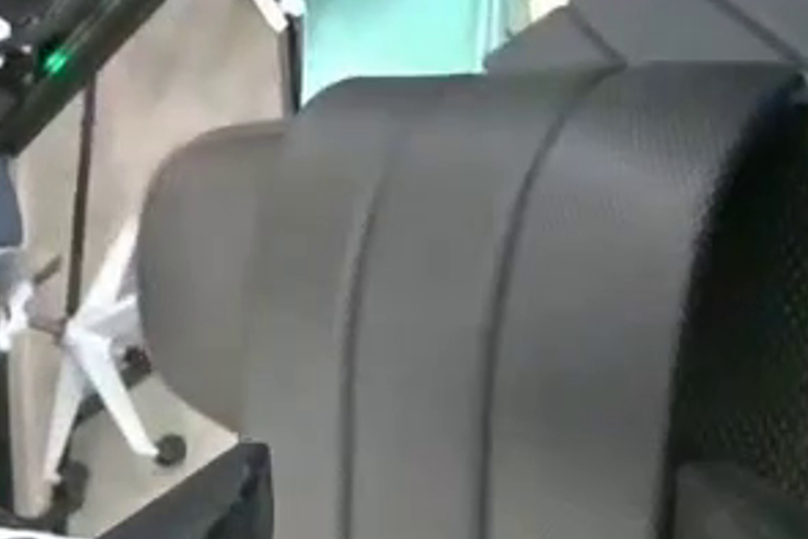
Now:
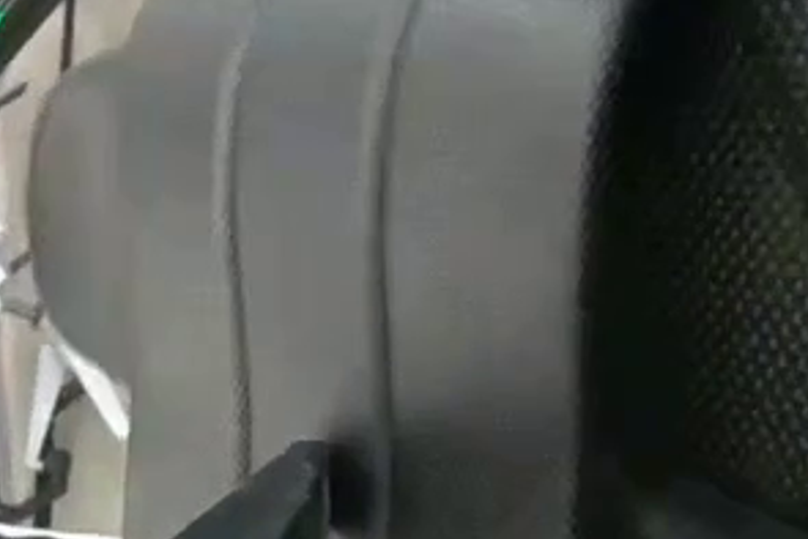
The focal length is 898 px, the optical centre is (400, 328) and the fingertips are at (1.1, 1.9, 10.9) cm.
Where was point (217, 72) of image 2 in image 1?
[355, 192]
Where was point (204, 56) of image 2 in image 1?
[345, 177]
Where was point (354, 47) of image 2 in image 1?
[485, 187]
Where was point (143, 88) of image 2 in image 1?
[285, 198]
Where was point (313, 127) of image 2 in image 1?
[441, 252]
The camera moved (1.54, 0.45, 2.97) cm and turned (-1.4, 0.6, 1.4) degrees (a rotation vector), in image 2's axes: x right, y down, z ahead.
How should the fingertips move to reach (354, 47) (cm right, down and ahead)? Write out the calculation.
Match in image 1: (485, 187)
Lens distortion: small
Corrected for the turn = (485, 187) rotated by (1.4, -0.6, -1.4) degrees = (472, 163)
Disparity in x = 472 − 354 = 118 px
Pixels from centre = 472 − 400 = 72 px
Depth = (focal length × move right − pixels from centre × move ahead) ÷ disparity = (898 × 1.54 − 72 × 2.97) ÷ 118 = (1382.92 − 213.84) ÷ 118 = 1169.08 ÷ 118 = 9.9 cm
Right of the camera = (x − centre x) × depth ÷ focal length = (354 − 400) × 9.9 ÷ 898 = -0.5 cm
Down from the camera = (y − centre y) × depth ÷ focal length = (47 − 328) × 9.9 ÷ 898 = -3.1 cm
From the fingertips = (right, down, depth) − fingertips = (-0.5, -3.1, 9.9) − (1.1, 1.9, 10.9) = (-1.6, -5.0, -1.0) cm
Between the fingers? no
